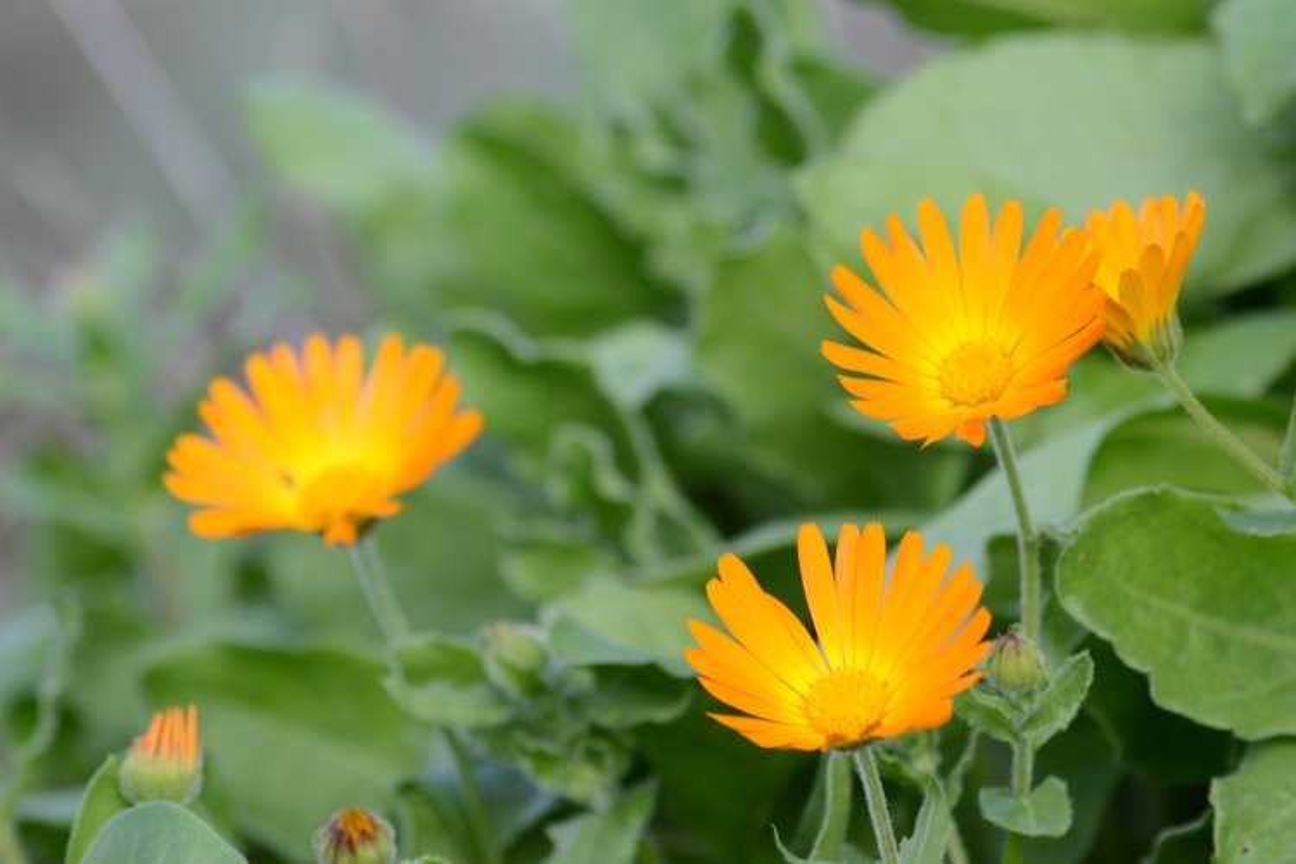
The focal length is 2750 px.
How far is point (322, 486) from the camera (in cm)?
44.4
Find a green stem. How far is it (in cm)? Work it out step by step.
Location: (1023, 533)
Opposite edges: (999, 419), (1039, 641)
Apparent span = √((1039 - 999)² + (641 - 419)²) = 226 px
Physical span ≈ 3.3 cm
Depth = focal length · physical span / apparent span = 2750 · 3.3 / 226 = 40.2 cm
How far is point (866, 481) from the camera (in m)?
0.58
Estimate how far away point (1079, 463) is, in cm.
47.3
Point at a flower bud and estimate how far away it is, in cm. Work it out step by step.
Location: (165, 759)
Opposite edges: (140, 802), (194, 705)
Apparent span = √((194 - 140)² + (802 - 705)²) = 111 px
Physical span ≈ 1.7 cm
Depth = focal length · physical span / apparent span = 2750 · 1.7 / 111 = 42.1 cm
